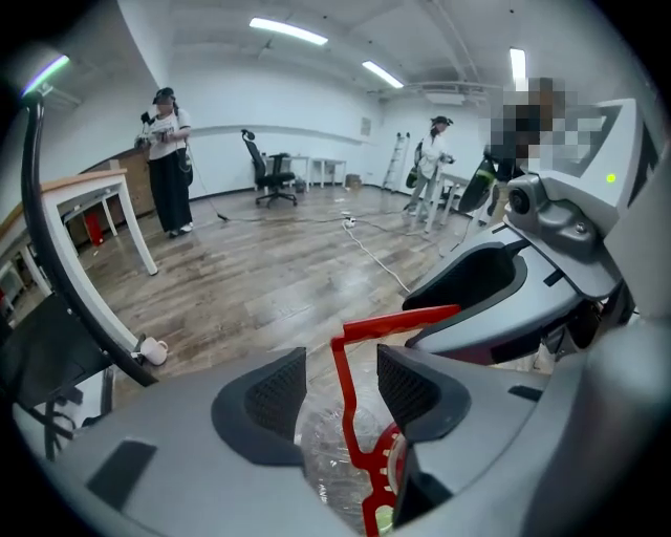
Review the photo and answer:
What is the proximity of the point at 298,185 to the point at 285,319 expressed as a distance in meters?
3.301

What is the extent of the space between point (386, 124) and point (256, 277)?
6079 mm

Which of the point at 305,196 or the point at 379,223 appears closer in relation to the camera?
the point at 379,223

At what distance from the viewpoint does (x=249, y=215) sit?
181.0cm

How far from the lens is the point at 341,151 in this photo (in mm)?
4114

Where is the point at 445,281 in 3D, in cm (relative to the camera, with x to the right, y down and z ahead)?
(8.9, 1.1, 12.3)

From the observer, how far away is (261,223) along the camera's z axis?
158.6 centimetres

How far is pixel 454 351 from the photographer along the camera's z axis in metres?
0.074

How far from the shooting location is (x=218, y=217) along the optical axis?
5.607 ft

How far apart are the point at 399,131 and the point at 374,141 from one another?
94.6 cm

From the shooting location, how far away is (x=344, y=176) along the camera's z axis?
14.594ft

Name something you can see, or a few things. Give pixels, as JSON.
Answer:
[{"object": "jug", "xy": [326, 462]}, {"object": "red handle", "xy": [348, 393]}]

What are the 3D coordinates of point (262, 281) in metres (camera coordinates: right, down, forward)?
(-0.461, 0.076, 0.873)

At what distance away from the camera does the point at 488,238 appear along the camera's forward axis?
104 mm

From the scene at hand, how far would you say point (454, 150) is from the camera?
3.044 meters

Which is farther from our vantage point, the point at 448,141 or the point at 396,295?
the point at 448,141

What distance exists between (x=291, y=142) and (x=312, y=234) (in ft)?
11.152

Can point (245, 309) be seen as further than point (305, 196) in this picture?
No
